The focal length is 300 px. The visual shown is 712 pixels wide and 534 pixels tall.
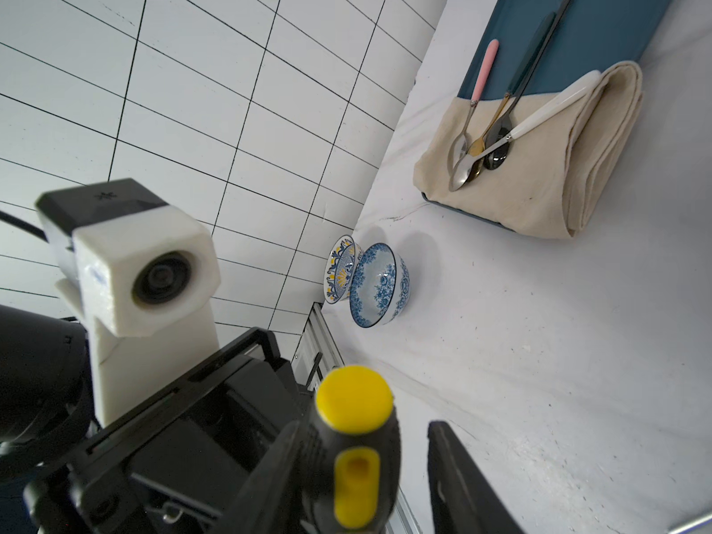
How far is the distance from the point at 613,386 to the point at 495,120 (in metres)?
0.29

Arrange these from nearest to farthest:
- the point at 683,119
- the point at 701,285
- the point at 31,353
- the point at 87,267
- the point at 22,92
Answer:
the point at 87,267
the point at 31,353
the point at 701,285
the point at 683,119
the point at 22,92

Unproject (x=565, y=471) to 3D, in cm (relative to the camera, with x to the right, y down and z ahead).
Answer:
(16.4, 14.8, 22.7)

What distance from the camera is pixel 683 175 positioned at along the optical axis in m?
0.21

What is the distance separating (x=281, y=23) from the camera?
522 mm

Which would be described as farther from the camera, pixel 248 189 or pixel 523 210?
pixel 248 189

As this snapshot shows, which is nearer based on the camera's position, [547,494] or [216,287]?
[216,287]

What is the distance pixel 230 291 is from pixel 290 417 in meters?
0.61

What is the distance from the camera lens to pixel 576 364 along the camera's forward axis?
0.24 m

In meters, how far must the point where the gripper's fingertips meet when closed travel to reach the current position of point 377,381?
0.02

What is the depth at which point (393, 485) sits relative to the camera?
7.8 centimetres

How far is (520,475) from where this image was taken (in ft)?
0.83

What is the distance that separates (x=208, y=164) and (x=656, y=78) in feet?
2.02

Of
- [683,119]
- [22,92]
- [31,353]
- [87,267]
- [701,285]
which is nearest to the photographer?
[87,267]

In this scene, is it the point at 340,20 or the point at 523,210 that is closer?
the point at 523,210

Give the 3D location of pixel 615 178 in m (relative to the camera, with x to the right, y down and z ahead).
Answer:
(0.222, -0.071, 0.247)

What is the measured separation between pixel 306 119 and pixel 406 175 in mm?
225

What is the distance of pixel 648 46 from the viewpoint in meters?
0.25

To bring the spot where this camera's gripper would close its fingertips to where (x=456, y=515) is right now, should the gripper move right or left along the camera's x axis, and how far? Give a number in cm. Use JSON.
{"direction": "right", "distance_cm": 1.9}

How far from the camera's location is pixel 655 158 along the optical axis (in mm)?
227

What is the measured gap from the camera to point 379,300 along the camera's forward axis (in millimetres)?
477

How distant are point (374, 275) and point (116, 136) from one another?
0.47 m

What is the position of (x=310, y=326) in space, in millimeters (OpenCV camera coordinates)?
(-111, 137, 742)

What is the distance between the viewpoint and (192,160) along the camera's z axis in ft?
1.82

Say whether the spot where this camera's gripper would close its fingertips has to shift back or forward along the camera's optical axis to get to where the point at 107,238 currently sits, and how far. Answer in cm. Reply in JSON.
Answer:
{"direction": "back", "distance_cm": 1.7}

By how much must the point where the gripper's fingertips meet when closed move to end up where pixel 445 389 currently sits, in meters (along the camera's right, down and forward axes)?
(0.101, 0.083, 0.251)

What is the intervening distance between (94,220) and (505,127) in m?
0.39
